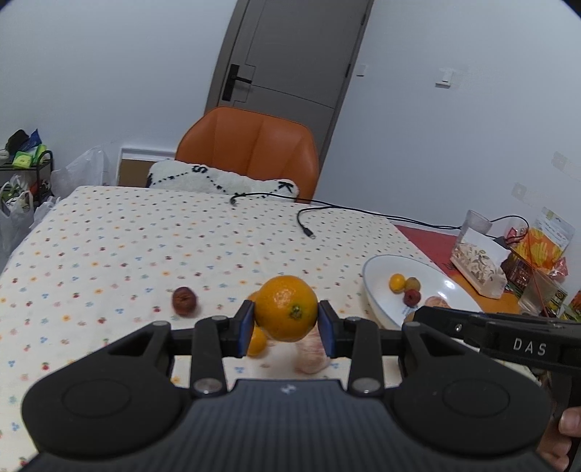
| the big orange located at (285, 305) width, estimated | 3.6 cm |
| the big orange located at (285, 305) vs the dark red fruit located at (184, 300) nearer | The big orange |
| 3D dist the small orange located at (261, 346) to the big orange located at (285, 305) | 9.3 cm |
| the small orange located at (261, 346) depth estimate | 21.4 cm |
